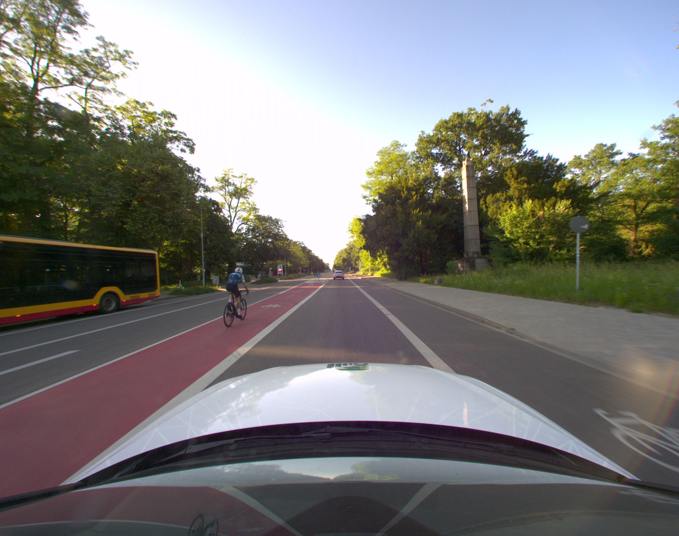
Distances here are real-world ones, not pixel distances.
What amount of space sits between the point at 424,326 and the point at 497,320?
1.99m

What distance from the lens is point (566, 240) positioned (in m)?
20.0

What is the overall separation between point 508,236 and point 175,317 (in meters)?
23.9

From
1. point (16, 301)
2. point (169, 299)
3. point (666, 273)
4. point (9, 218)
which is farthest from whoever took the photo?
point (9, 218)

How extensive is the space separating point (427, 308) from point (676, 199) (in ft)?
151

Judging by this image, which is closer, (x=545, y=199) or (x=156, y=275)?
(x=156, y=275)

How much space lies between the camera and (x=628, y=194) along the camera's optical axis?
1401 inches

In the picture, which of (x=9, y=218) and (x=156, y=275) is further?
(x=9, y=218)

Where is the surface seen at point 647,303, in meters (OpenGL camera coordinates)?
(8.28, -1.01, -6.95)

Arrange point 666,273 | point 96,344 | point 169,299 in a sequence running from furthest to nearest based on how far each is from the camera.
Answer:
point 169,299 → point 666,273 → point 96,344

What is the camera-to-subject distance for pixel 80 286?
35.6ft

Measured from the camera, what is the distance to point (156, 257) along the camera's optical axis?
15313mm

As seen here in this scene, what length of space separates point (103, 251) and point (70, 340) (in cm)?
759

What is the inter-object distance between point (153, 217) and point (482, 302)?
21.3 m

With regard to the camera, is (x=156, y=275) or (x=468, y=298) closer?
(x=468, y=298)

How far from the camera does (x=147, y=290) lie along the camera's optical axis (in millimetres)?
14436

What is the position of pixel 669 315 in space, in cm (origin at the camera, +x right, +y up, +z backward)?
(797, -119, -623)

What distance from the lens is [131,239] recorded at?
65.4 feet

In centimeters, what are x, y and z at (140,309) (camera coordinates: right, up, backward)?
(-1051, -219, -1307)

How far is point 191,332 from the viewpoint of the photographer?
645cm

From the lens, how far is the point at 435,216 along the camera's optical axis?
2526 centimetres

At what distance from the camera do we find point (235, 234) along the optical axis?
48123 mm

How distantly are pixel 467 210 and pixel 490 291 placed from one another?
1435cm
